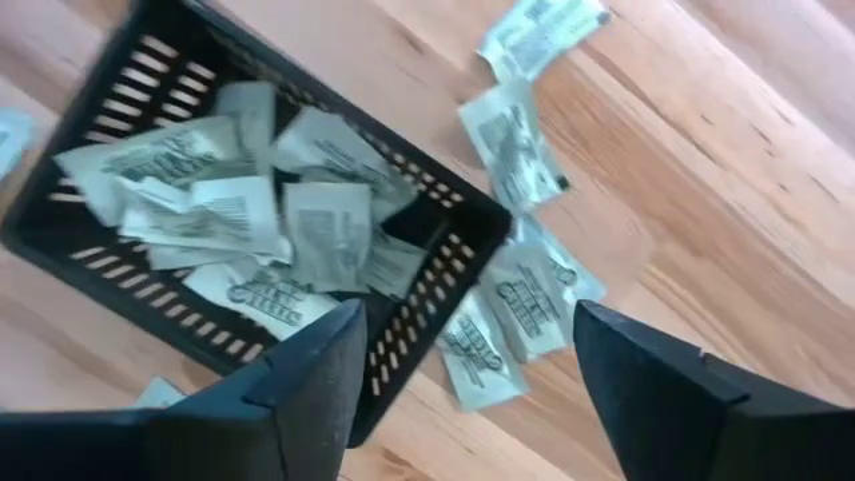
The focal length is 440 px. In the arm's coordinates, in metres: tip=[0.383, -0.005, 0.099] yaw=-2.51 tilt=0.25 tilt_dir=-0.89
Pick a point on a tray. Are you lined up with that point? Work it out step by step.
Tray: at (448, 283)
Spot straight below the gripper: (463, 271)
Gap right in the image ≈ -0.006 m
Gap up in the image ≈ -0.007 m
Image right, in the arm's axes = (cos(yaw), sin(yaw)) = (cos(-2.51), sin(-2.51)) = (-0.807, -0.590)
Image up, in the arm's axes = (-sin(yaw), cos(yaw)) = (0.590, -0.807)
Move = gap right × image right + gap up × image up = -0.006 × (-0.807, -0.590) + (-0.007) × (0.590, -0.807) = (0.001, 0.009) m
New position = tip + move = (0.383, -0.005) + (0.001, 0.009) = (0.384, 0.004) m
Distance to move = √(0.001² + 0.009²) = 0.009 m
Lined up (within 0.02 m)? 0.009 < 0.02, so yes
